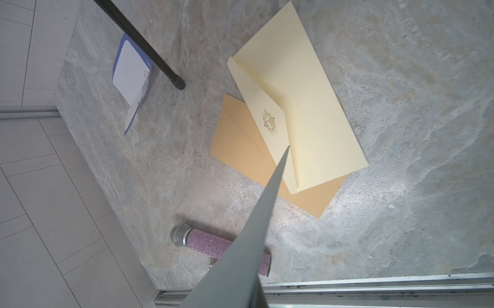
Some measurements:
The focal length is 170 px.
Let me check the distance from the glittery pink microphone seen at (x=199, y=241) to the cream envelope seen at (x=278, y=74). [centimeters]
About 33.6 centimeters.
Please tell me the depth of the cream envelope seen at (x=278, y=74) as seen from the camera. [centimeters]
About 24.6 centimeters.
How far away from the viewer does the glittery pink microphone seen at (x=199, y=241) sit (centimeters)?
About 37.6 centimeters.
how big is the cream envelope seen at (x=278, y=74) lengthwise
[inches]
About 8.8 inches.
